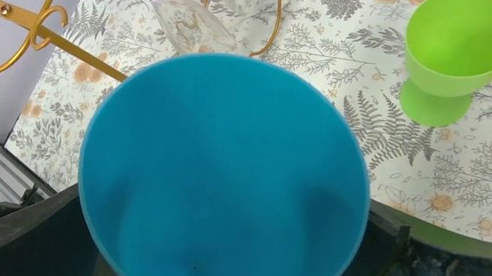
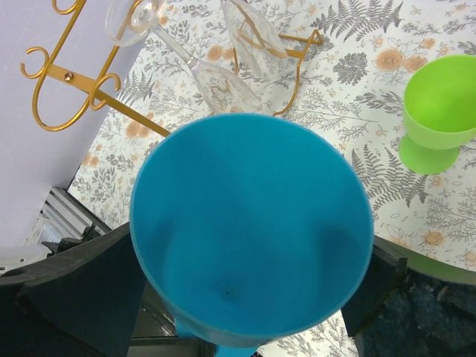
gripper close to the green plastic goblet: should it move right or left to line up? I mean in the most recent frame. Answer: Right
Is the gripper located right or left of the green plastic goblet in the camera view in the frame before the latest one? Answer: Left
